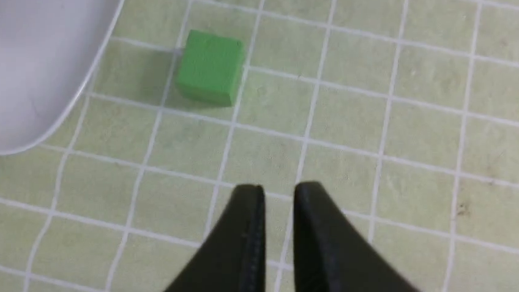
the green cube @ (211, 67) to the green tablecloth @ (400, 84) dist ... 13 centimeters.
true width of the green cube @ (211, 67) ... 4 centimeters.
